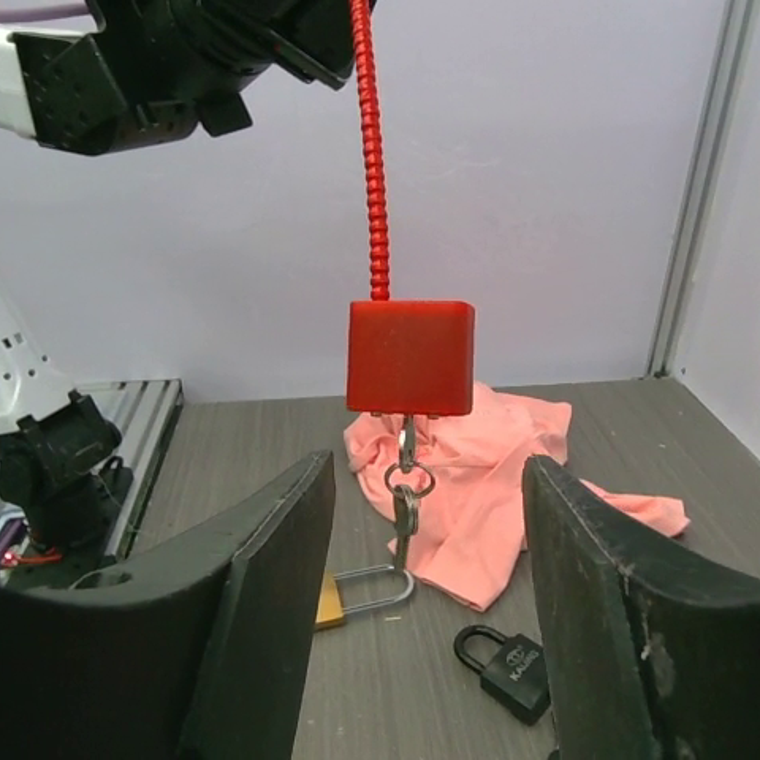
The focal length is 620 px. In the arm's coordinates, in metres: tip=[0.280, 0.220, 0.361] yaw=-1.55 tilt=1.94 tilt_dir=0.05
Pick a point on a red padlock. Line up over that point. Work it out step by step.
Red padlock: at (410, 347)
Where the gripper would land: (427, 461)
Error right in the image ~ -0.006 m
Error up in the image ~ 0.012 m
Image right, in the arm's axes = (cos(yaw), sin(yaw)) = (cos(-1.55), sin(-1.55)) = (0.021, -1.000)
Image up, in the arm's axes = (-sin(yaw), cos(yaw)) = (1.000, 0.021)
Move = error right * image right + error up * image up = -0.006 * (0.021, -1.000) + 0.012 * (1.000, 0.021) = (0.012, 0.006) m
Goal = tip + move = (0.280, 0.220) + (0.012, 0.006) = (0.292, 0.226) m
Distance to move = sqrt(0.012**2 + 0.006**2) = 0.013 m
Lined up before moving (within 0.02 m)? 0.013 < 0.02, so yes
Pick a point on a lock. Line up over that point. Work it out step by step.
Lock: at (513, 676)
Where the gripper would land: (427, 461)
Error right in the image ~ 0.084 m
Error up in the image ~ 0.178 m, after correcting for the viewing angle (in raw pixels, the point is below the landing spot)
Image right, in the arm's axes = (cos(yaw), sin(yaw)) = (cos(-1.55), sin(-1.55)) = (0.021, -1.000)
Image up, in the arm's axes = (-sin(yaw), cos(yaw)) = (1.000, 0.021)
Move = error right * image right + error up * image up = 0.084 * (0.021, -1.000) + 0.178 * (1.000, 0.021) = (0.180, -0.080) m
Goal = tip + move = (0.280, 0.220) + (0.180, -0.080) = (0.460, 0.140) m
Distance to move = sqrt(0.180**2 + (-0.080)**2) = 0.197 m
Lined up before moving (within 0.02 m)? 0.197 >= 0.02, so no
